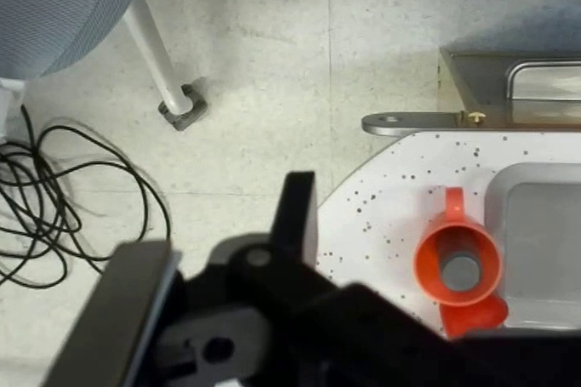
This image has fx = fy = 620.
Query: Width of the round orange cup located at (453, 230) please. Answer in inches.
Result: 2.3 in
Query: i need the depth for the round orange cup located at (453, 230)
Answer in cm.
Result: 42.5 cm
